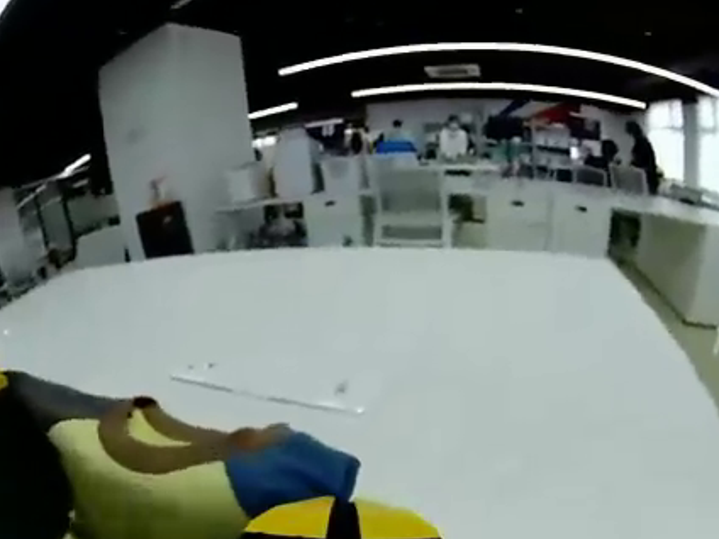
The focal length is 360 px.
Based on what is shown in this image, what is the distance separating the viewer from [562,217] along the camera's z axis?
190.5 cm

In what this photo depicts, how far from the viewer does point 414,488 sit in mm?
250

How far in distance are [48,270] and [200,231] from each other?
9.960 ft

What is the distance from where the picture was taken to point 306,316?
0.58m

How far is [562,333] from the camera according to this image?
0.45m

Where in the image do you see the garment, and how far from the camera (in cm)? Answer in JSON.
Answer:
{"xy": [138, 488], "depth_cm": 13.0}

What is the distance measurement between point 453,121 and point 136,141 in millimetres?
4391

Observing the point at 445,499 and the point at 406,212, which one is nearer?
the point at 445,499

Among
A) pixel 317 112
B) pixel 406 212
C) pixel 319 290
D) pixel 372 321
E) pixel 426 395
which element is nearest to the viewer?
pixel 426 395

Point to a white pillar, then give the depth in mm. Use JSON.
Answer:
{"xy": [172, 134], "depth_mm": 2500}

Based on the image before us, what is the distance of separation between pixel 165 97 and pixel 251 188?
3.858 feet

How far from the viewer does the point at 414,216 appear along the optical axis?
2179mm

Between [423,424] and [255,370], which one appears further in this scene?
[255,370]

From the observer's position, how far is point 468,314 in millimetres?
531

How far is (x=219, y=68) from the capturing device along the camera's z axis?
286.3cm

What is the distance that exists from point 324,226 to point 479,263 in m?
1.70

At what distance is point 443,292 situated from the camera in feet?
2.03

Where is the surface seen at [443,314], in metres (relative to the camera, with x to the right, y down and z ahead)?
(0.129, 0.067, 0.540)

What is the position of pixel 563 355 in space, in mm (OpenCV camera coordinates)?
(263, 98, 399)
